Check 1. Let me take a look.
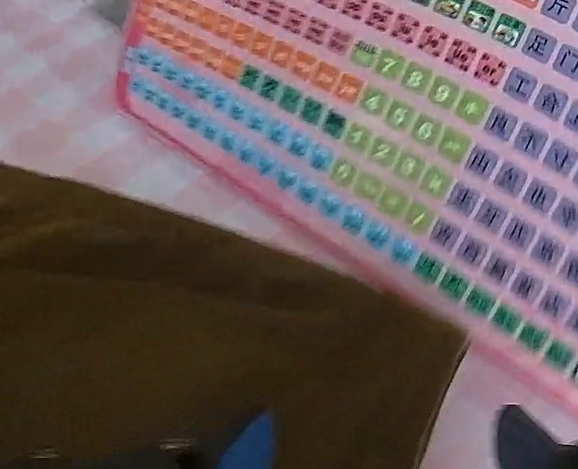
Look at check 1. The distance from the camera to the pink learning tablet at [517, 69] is 182mm.
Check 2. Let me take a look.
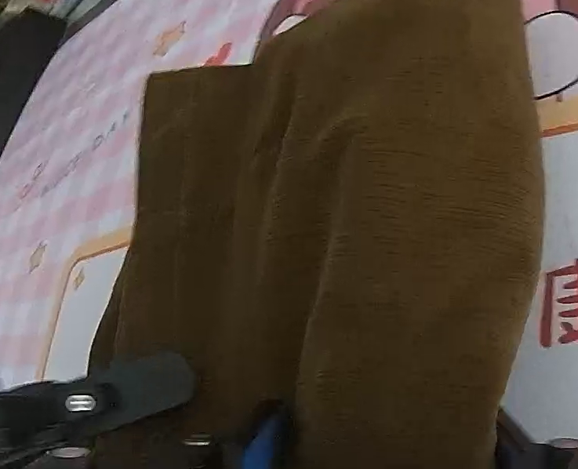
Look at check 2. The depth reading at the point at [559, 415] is 141mm.
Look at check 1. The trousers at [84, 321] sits 206mm from the camera.
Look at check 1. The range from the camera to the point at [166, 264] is 226mm.
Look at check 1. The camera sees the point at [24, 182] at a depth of 264mm.
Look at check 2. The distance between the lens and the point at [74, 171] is 451mm.
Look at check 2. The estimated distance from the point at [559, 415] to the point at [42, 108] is 639mm.
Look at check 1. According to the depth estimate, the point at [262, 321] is 207mm from the camera.
